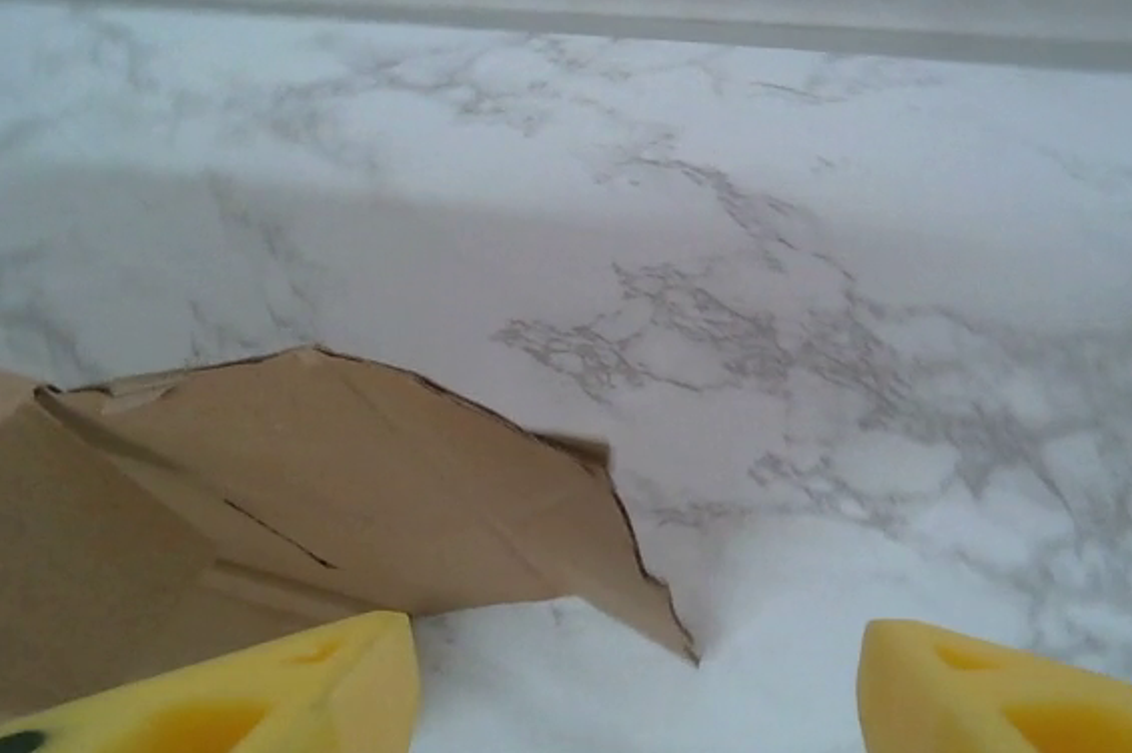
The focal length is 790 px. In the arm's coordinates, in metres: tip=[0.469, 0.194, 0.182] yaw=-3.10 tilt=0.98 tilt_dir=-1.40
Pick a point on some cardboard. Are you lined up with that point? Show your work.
Cardboard: at (203, 513)
Spot straight below the gripper: (741, 751)
Error right in the image ≈ -0.105 m
Error up in the image ≈ 0.039 m
Image right, in the arm's axes = (cos(yaw), sin(yaw)) = (cos(-3.10), sin(-3.10)) = (-0.999, -0.042)
Image up, in the arm's axes = (-sin(yaw), cos(yaw)) = (0.042, -0.999)
Move = error right × image right + error up × image up = -0.105 × (-0.999, -0.042) + 0.039 × (0.042, -0.999) = (0.107, -0.035) m
New position = tip + move = (0.469, 0.194) + (0.107, -0.035) = (0.576, 0.159) m
Length of the move = √(0.107² + (-0.035)²) = 0.113 m
Lined up (within 0.02 m)? 0.113 ≥ 0.02, so no
